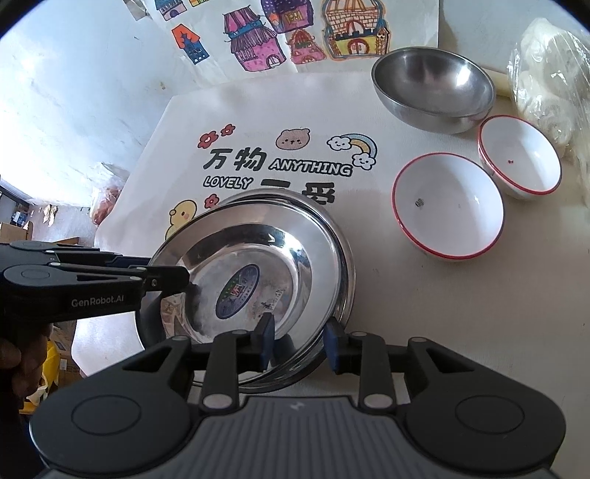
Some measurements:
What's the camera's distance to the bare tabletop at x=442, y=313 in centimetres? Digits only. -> 18.3
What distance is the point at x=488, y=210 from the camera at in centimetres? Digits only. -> 17.0
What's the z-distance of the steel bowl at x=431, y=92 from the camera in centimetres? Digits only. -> 22.1
